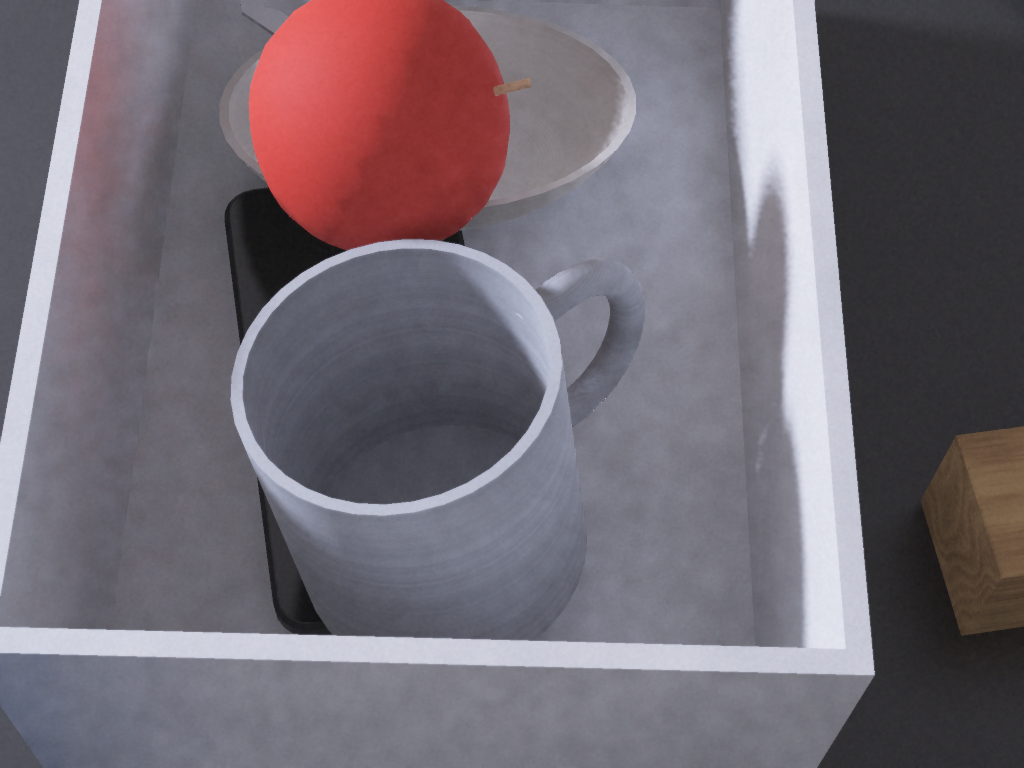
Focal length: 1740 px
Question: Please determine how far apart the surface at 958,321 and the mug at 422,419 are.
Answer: approx. 18.3 centimetres

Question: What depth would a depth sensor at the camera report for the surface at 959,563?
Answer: approx. 51.1 centimetres

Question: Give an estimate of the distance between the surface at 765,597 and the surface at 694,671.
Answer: approx. 11.6 centimetres

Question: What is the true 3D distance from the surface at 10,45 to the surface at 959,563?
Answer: approx. 36.8 centimetres

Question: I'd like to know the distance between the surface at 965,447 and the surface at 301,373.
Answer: approx. 19.0 centimetres

